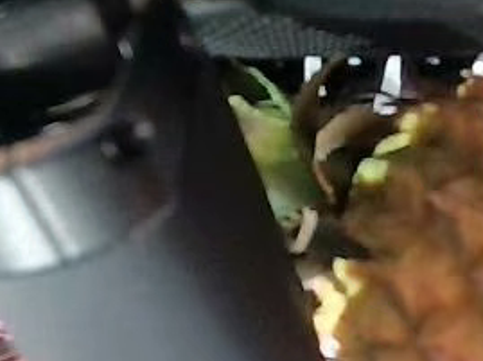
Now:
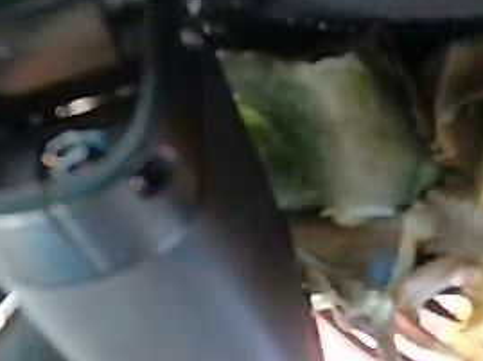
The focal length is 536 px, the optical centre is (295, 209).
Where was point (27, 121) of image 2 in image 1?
on the gripper
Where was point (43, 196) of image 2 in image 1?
moved
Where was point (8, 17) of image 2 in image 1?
on the gripper
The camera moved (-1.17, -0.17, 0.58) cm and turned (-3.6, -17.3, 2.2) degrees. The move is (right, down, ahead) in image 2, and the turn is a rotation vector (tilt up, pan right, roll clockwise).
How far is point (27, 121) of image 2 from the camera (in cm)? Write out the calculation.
In image 1: it moves with the camera, so can't triangulate
Depth ≈ 6.1 cm
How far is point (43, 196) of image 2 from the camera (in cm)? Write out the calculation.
In image 1: it moved, so can't triangulate
Depth ≈ 5.5 cm
